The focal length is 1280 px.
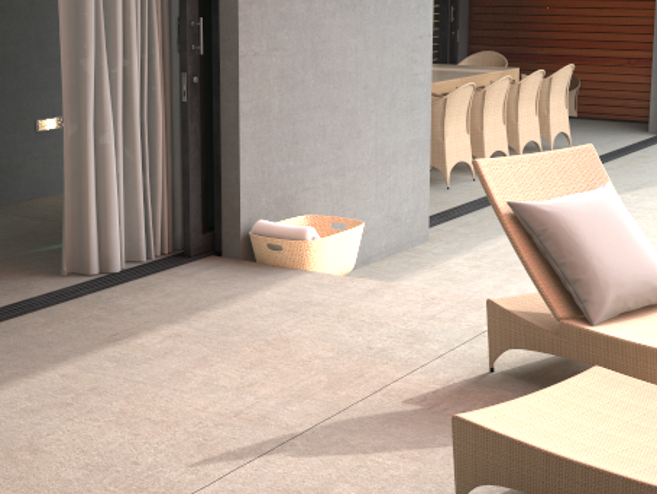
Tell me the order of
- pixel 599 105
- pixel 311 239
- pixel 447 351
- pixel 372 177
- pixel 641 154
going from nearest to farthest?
pixel 447 351
pixel 311 239
pixel 372 177
pixel 641 154
pixel 599 105

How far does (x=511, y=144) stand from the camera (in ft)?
38.8

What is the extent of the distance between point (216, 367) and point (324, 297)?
1.16 m

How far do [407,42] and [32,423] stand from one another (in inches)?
176

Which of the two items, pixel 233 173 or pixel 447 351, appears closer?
pixel 447 351

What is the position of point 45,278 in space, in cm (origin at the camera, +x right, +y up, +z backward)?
(-142, -16, -638)

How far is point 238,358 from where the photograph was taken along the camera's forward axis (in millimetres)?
5194

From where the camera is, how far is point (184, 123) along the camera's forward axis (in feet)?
22.0

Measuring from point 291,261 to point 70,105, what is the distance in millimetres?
1408

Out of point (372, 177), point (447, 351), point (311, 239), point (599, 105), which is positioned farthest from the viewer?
point (599, 105)

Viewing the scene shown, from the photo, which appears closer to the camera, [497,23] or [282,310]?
[282,310]

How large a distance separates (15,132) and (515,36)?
1241 cm

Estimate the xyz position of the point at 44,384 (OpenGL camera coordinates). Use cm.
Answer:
(-109, -52, -486)

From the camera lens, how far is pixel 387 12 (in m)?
7.91

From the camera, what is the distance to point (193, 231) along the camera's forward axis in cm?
683

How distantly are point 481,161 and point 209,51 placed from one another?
2.31 m

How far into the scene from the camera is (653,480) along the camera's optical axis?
3297 mm

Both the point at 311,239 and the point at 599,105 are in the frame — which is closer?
the point at 311,239

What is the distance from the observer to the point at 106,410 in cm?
458

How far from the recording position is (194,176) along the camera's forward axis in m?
6.78

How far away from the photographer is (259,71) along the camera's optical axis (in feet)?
22.4

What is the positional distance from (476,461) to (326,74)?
13.4ft

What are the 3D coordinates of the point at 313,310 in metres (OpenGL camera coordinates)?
(-0.07, -0.29, -5.91)
